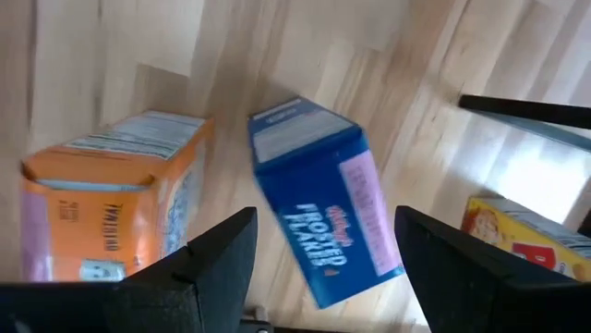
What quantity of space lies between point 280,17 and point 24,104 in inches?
6.80

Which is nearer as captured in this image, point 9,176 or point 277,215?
point 277,215

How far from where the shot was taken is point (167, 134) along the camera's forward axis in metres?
0.147

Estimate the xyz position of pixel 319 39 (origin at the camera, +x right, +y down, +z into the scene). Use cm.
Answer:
(1.3, -8.9, 20.9)

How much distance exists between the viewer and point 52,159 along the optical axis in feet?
0.311

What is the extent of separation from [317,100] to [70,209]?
167 mm

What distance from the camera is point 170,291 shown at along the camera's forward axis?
0.167ft

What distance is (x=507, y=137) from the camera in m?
0.265

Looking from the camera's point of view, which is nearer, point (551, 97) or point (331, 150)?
point (331, 150)

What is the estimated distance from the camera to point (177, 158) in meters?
0.123

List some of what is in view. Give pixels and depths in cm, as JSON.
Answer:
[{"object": "small blue cardboard cereal box", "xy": [323, 198], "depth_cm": 11.0}, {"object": "yellow box", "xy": [522, 235], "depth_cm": 22.6}, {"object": "orange-red cardboard cereal box", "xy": [115, 208], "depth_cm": 9.4}]

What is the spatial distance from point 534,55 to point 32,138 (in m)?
0.379

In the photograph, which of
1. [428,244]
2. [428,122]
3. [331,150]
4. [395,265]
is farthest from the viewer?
[428,122]

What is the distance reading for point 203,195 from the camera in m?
0.229

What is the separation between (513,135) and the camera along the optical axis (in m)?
0.266

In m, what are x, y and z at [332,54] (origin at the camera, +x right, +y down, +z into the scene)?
(0.023, -0.081, 0.214)

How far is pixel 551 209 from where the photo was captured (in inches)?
11.93

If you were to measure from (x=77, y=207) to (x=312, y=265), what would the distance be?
0.083 metres
